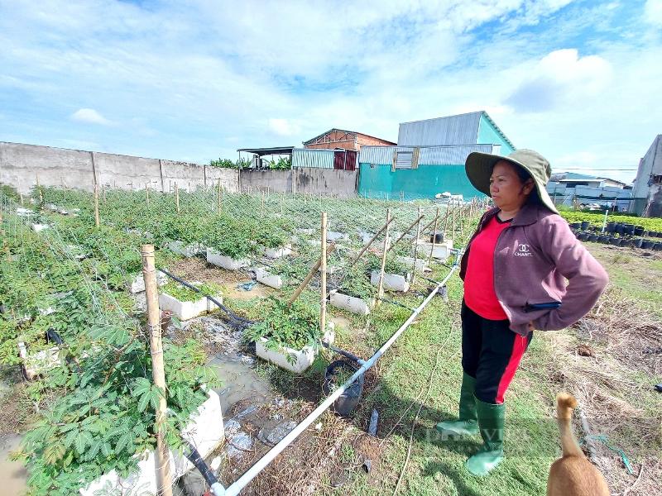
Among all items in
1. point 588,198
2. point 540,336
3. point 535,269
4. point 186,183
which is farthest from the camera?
point 588,198

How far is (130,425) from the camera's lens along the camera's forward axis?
57.3 inches

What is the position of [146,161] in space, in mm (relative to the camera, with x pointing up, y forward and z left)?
(5610, 18625, 11945)

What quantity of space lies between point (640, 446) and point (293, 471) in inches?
106

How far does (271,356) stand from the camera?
301cm

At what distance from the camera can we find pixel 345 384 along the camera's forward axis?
2.32m

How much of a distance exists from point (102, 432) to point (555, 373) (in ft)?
12.9

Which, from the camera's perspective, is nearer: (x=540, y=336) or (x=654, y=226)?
(x=540, y=336)

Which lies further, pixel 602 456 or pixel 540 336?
pixel 540 336

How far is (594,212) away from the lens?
2089cm

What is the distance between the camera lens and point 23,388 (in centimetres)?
250

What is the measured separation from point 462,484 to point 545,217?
179cm

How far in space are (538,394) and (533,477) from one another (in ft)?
3.38

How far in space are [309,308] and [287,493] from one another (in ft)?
5.23

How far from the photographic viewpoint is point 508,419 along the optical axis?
2461mm

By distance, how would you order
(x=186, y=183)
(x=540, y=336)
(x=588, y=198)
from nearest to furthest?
1. (x=540, y=336)
2. (x=186, y=183)
3. (x=588, y=198)

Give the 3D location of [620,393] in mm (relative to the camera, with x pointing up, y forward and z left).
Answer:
(-1441, 2832, -2853)

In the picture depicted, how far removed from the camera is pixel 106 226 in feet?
22.2

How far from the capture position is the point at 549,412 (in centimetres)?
257

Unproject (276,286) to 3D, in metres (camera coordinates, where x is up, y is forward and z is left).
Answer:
(-0.69, 5.12, 0.97)

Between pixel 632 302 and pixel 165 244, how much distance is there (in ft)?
29.1

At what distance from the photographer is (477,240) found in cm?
186
